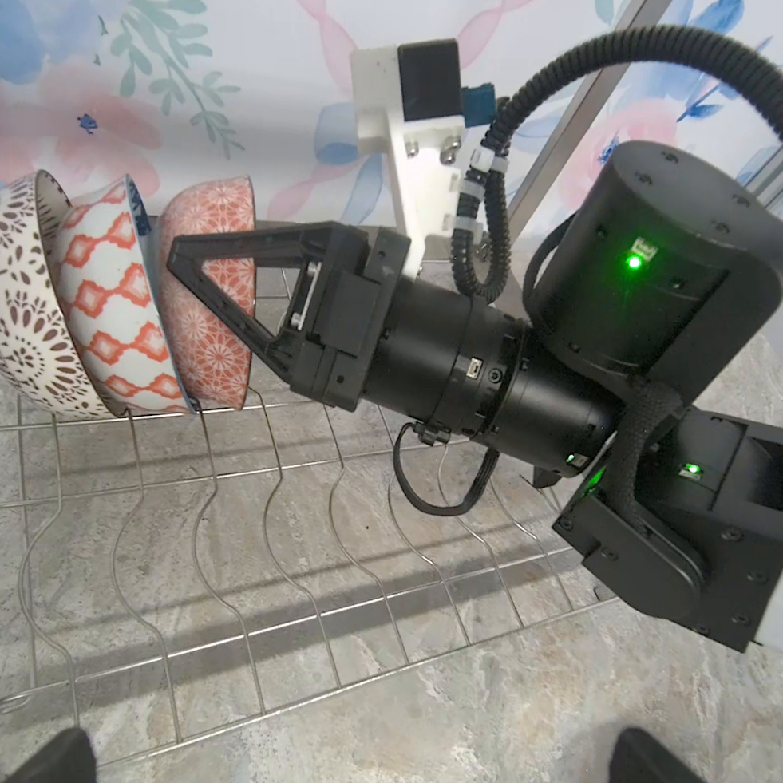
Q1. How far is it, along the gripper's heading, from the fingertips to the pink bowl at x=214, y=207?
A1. I'd say 21.3 centimetres.

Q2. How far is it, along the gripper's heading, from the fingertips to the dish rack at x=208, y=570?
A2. I'd say 19.0 centimetres.

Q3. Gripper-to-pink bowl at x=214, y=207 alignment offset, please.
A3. Shift 6.5 centimetres left and 6.9 centimetres up.

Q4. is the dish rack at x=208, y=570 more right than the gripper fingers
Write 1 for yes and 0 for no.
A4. 0

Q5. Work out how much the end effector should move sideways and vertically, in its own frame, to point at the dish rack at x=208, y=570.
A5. Move 8.5 centimetres left and 11.2 centimetres down.

